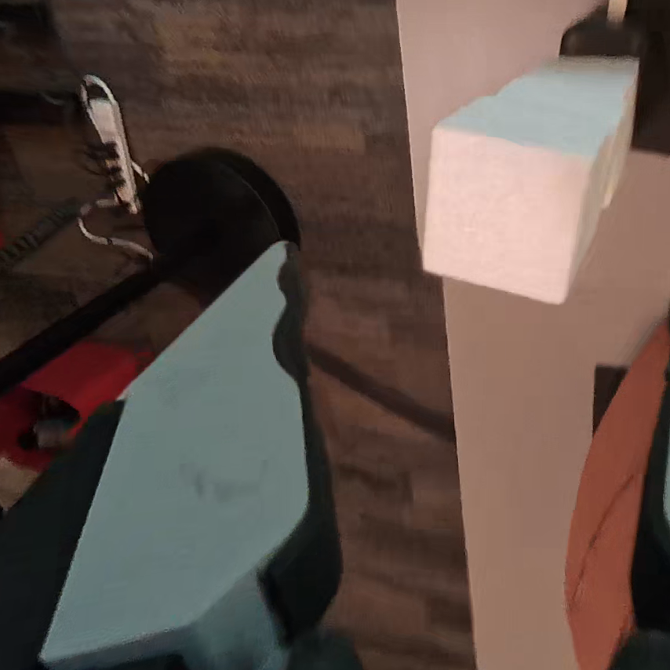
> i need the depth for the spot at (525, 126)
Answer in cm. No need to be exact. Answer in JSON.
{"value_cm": 19}
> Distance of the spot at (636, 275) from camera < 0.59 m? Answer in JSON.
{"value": true}
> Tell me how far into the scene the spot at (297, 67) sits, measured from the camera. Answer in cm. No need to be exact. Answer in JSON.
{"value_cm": 134}
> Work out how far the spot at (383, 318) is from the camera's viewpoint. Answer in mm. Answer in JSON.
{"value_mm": 1593}
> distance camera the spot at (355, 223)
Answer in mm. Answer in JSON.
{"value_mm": 1478}
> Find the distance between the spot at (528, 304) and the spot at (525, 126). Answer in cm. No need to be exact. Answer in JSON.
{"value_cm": 36}
